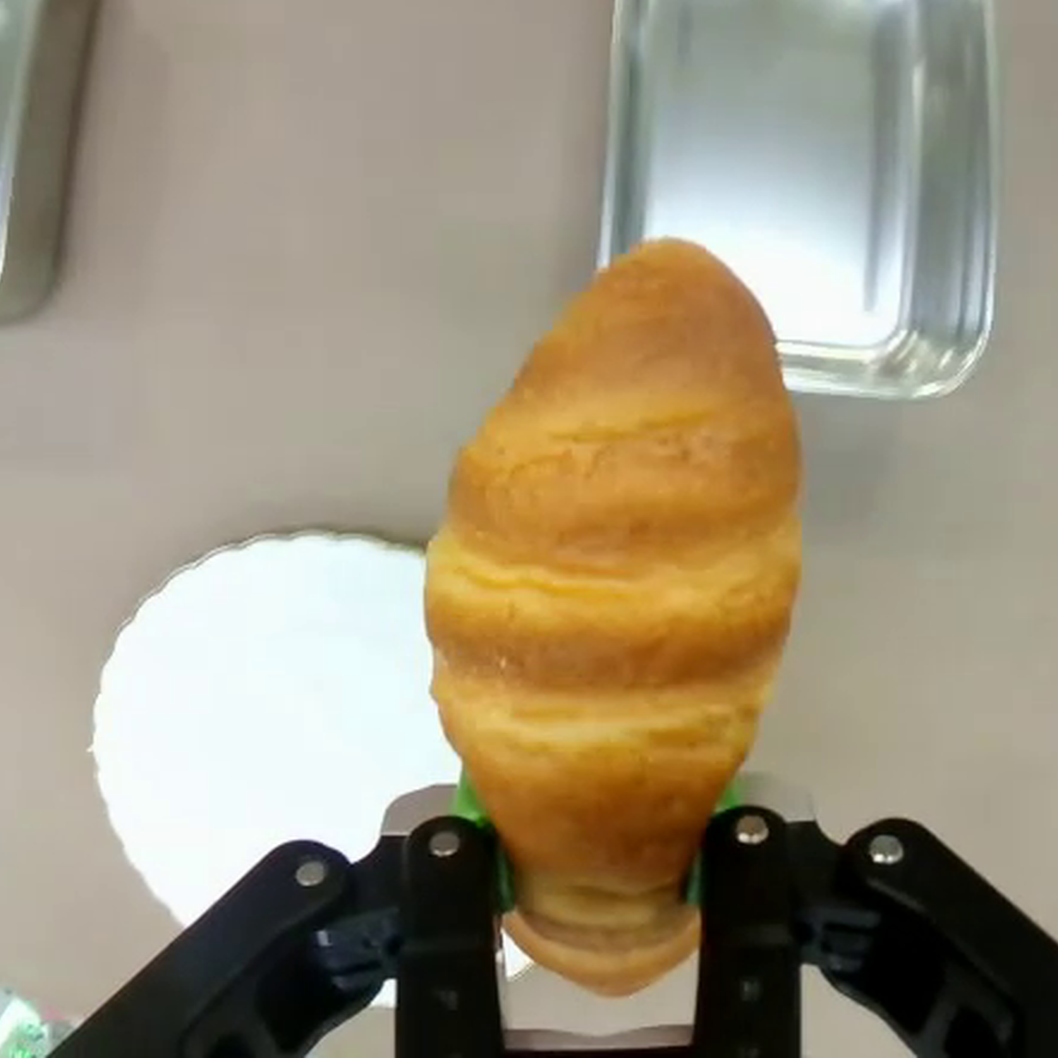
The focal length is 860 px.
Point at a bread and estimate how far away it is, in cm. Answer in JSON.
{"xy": [613, 549], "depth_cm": 10.3}
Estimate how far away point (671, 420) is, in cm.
10.1
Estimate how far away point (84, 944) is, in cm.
37.1
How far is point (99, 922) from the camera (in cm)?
36.7
